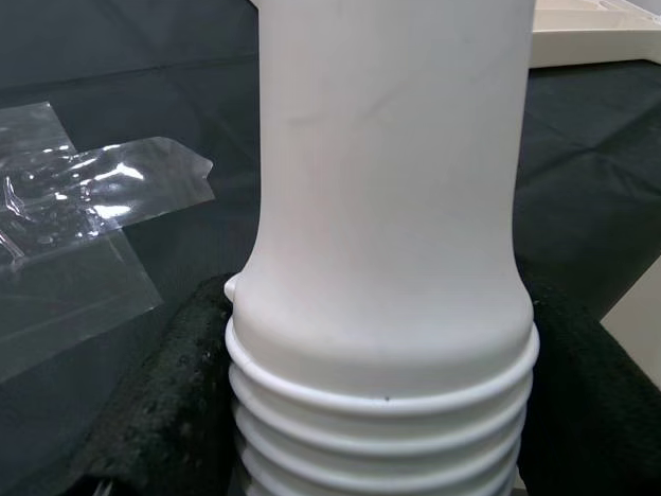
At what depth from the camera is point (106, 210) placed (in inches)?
7.29

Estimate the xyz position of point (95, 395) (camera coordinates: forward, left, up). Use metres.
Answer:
(0.135, 0.074, -0.047)

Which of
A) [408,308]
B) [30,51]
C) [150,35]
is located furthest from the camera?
[150,35]

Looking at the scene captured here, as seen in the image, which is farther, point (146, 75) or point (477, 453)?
point (146, 75)

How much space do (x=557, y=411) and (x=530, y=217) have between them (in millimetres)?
202

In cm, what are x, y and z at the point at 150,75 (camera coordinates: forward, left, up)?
(26.0, 11.0, 10.5)

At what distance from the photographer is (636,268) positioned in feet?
0.77

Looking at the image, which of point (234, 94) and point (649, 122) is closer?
point (234, 94)

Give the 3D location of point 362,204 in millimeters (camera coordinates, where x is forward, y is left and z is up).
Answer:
(55, -4, 6)

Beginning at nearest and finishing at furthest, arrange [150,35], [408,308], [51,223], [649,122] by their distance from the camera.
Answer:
[408,308]
[51,223]
[150,35]
[649,122]

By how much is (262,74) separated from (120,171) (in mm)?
166

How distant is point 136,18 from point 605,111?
1.254ft

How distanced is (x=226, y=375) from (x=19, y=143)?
199 millimetres

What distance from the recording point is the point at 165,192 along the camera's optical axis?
19.9 cm

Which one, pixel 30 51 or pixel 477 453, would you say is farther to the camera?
pixel 30 51

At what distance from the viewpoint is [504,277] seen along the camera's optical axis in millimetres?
62

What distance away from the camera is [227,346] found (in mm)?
66

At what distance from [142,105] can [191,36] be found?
0.315 ft

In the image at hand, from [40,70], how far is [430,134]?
0.27m

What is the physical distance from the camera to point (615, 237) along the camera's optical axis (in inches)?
9.74

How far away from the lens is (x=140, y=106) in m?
0.24

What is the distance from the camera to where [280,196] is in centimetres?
6.1

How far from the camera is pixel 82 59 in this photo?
0.26 meters
